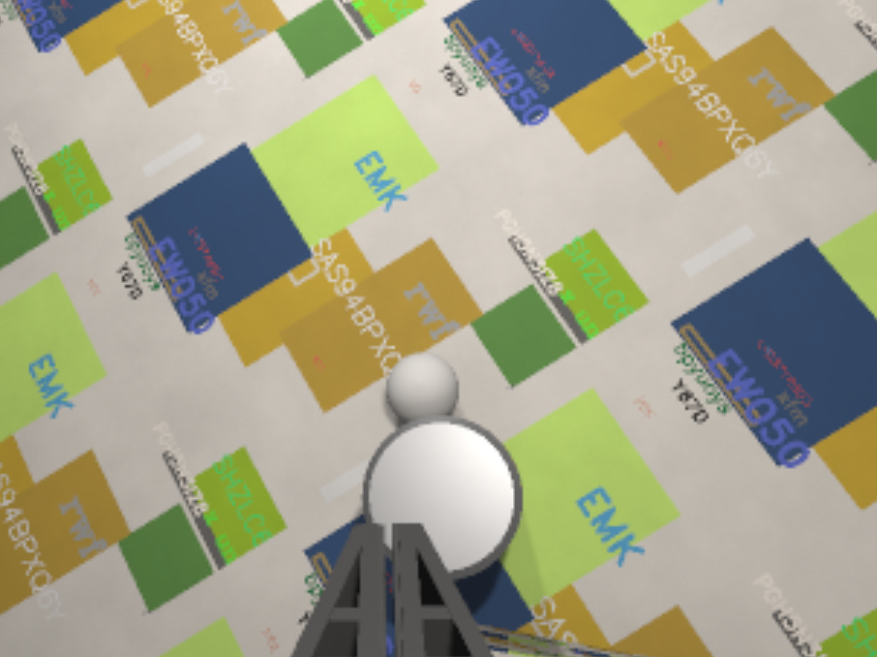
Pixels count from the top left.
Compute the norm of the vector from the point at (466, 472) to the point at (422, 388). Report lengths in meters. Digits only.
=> 0.09
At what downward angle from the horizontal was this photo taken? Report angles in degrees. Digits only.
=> 75
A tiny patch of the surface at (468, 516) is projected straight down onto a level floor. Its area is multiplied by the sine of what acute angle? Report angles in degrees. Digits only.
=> 90
